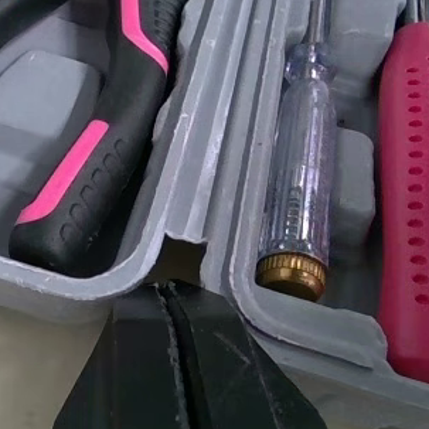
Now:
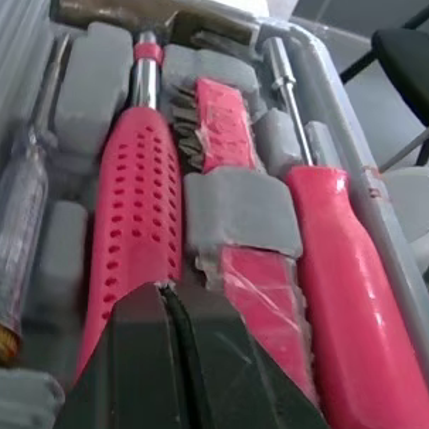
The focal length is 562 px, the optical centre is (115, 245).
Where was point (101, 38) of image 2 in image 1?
out of view
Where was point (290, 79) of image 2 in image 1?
out of view
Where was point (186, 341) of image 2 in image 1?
on the gripper
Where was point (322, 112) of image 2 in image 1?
out of view
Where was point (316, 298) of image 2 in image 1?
out of view
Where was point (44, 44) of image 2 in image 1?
out of view
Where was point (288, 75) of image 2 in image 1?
out of view
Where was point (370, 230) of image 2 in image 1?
out of view
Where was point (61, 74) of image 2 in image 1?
out of view
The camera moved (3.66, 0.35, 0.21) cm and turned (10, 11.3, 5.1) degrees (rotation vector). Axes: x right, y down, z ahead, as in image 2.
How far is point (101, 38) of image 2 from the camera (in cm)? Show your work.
Match in image 1: out of view, so can't triangulate
Depth ≈ 17.6 cm
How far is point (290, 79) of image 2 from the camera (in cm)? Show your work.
Match in image 1: out of view, so can't triangulate
Depth ≈ 19.7 cm
